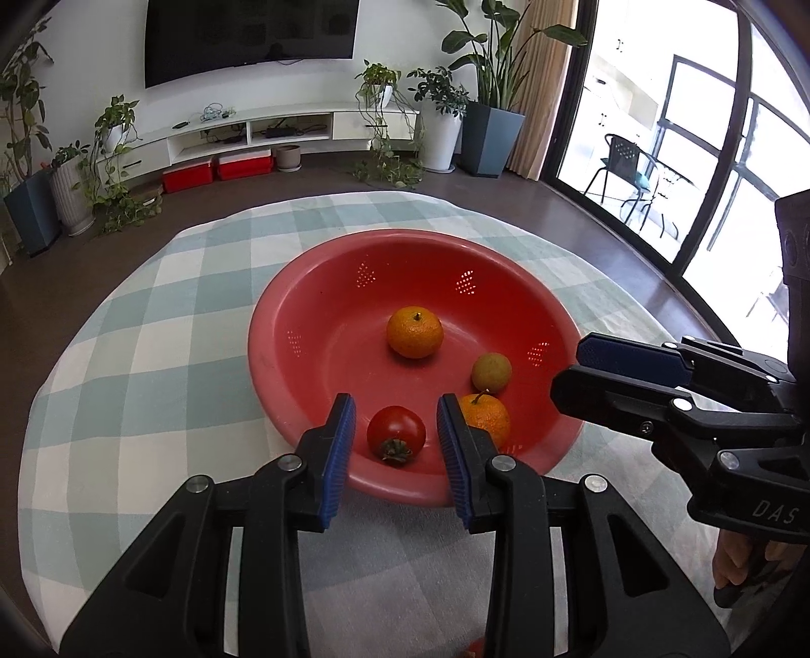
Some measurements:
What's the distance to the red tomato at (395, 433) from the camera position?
14.2cm.

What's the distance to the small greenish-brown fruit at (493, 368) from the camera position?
19.2cm.

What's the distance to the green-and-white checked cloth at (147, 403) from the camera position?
15.7cm.

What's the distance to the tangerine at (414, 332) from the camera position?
20.1cm.

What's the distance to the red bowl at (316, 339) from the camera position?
20.0cm.

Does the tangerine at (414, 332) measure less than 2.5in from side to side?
Yes.

